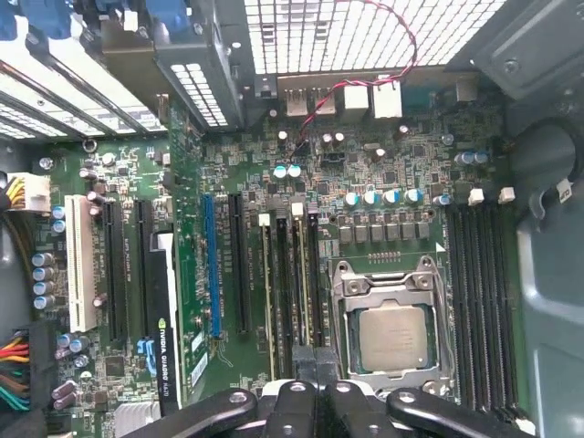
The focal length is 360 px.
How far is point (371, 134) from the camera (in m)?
0.244
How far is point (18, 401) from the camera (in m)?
0.207
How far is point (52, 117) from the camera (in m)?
0.199
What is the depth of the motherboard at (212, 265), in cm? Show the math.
True size ≈ 31.3 cm
Opposite edges: (38, 279), (512, 243)
Size in the image = √((512 - 38)² + (279 - 243)²) = 475 px
Distance = focal length × true size / size in the image = 360 × 31.3 / 475 = 23.7 cm
